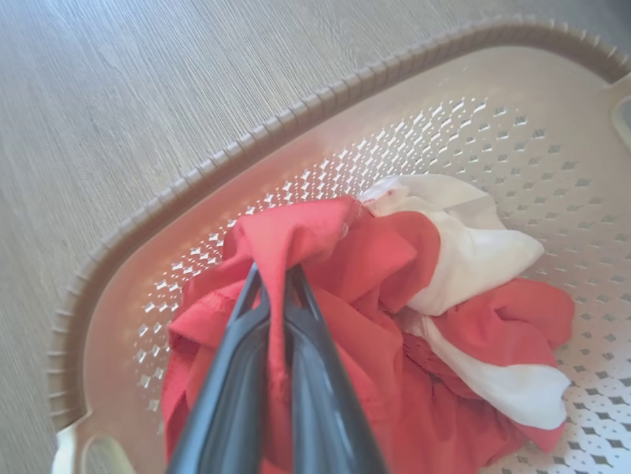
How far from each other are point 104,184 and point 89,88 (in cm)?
10.3

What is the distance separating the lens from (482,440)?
7.15 inches

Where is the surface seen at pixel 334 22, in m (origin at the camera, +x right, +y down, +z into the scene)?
(0.019, -0.222, 0.326)

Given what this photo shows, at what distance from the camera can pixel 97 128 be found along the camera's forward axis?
28.7 cm

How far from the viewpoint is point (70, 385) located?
0.125 meters

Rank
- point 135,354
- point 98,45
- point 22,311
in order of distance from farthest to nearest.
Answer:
point 98,45, point 22,311, point 135,354

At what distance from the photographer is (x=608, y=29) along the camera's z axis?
35.4 centimetres

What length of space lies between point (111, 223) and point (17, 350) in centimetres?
13.5

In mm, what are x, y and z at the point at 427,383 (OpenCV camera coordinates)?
(60, 80, 181)

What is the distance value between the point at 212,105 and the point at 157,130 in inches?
2.29

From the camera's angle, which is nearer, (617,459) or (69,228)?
(617,459)

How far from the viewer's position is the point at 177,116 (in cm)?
29.6

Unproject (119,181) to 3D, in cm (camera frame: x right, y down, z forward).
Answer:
(-18.3, -5.2, 28.2)

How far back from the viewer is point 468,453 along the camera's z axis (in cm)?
17.9

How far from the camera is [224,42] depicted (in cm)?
31.1

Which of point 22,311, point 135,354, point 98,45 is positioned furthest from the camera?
point 98,45

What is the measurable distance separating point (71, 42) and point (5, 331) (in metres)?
0.289

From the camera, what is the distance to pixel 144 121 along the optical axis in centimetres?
29.2

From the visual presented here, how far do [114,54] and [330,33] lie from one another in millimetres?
222

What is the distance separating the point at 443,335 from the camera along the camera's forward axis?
0.578ft

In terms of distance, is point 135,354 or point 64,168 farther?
point 64,168

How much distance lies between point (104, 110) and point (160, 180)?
9.4cm
